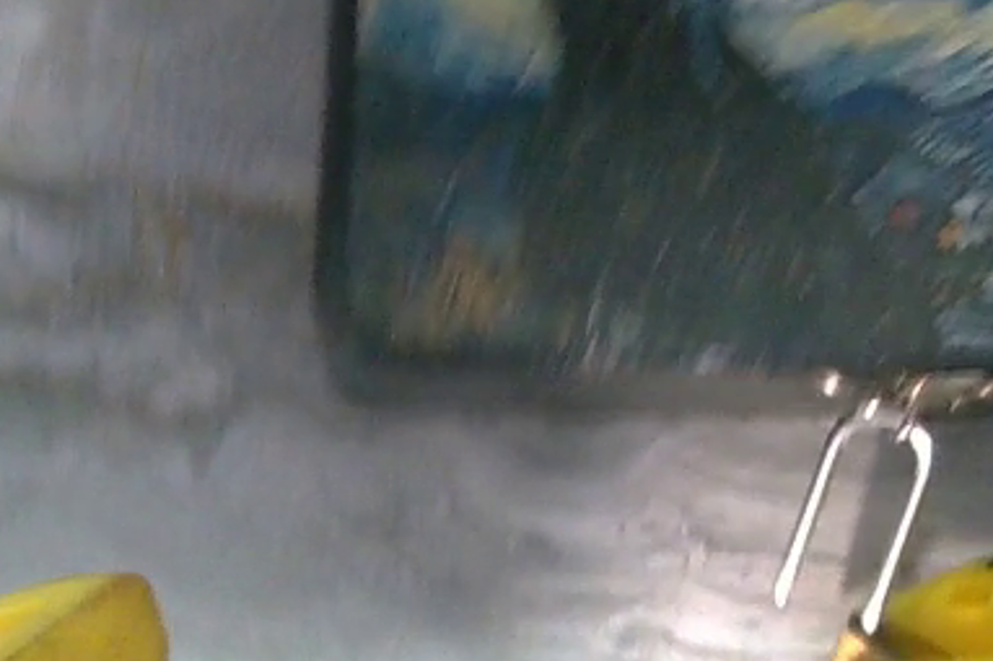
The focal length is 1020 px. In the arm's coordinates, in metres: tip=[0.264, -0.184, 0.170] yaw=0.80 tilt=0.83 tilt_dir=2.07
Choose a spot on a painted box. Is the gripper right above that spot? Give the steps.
Painted box: pixel (838, 9)
Where the gripper would land: (448, 607)
Gap right in the picture ≈ 0.061 m
Gap up in the picture ≈ 0.116 m
Picture right, in the arm's axes = (cos(yaw), sin(yaw)) = (cos(0.80), sin(0.80)) = (0.697, 0.717)
Picture up, in the arm's axes = (-sin(yaw), cos(yaw)) = (-0.717, 0.697)
Move = gap right × picture right + gap up × picture up = 0.061 × (0.697, 0.717) + 0.116 × (-0.717, 0.697) = (-0.041, 0.125) m
Goal = tip + move = (0.264, -0.184) + (-0.041, 0.125) = (0.223, -0.059) m
Length of the move = √((-0.041)² + 0.125²) = 0.132 m
Lined up (within 0.02 m)? 0.132 ≥ 0.02, so no
